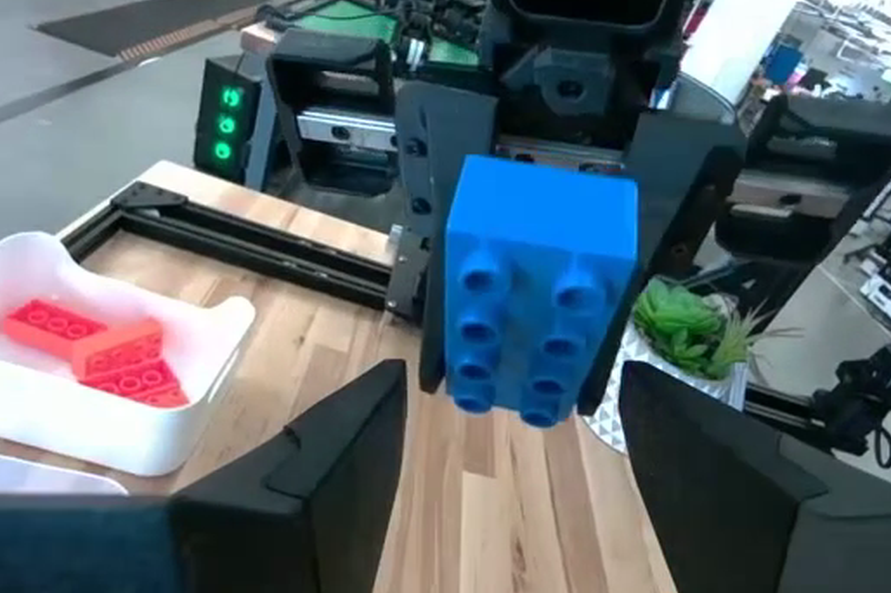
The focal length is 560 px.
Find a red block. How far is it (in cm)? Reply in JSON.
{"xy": [42, 326], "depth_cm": 44.5}
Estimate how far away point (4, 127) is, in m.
2.05
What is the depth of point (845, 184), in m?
0.17
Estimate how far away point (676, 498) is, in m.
0.08
